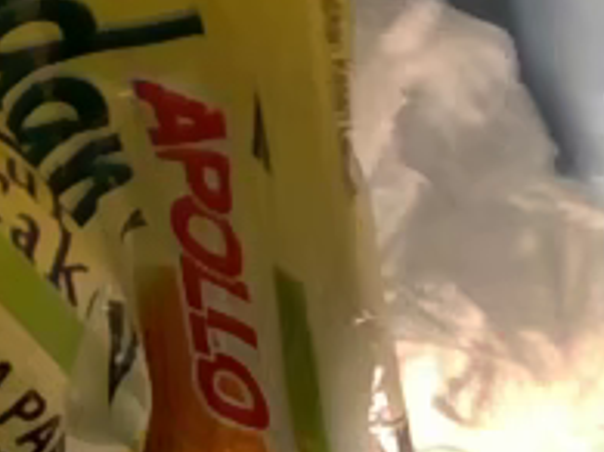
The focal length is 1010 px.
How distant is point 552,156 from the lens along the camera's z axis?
0.10 meters

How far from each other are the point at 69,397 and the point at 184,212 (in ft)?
0.06

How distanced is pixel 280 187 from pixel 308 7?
0.01 m

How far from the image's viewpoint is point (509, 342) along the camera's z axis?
0.341 feet

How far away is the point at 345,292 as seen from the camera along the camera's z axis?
0.08m

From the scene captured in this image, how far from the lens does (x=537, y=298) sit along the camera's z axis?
0.343 ft

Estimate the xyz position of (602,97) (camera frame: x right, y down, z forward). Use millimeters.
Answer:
(28, -12, 103)

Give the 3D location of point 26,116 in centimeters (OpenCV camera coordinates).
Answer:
(-2.0, -0.8, 7.3)

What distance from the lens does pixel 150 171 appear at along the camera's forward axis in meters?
0.08

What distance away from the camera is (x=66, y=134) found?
0.07 meters

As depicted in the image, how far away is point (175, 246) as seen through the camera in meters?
0.08

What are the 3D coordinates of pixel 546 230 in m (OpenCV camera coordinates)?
(0.022, 0.000, 0.104)

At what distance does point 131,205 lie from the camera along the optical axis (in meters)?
0.08

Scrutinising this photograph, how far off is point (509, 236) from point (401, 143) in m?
0.01

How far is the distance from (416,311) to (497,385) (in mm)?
11

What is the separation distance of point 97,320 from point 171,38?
0.02m

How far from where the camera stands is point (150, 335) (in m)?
0.08

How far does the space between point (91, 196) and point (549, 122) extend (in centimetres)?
4.8
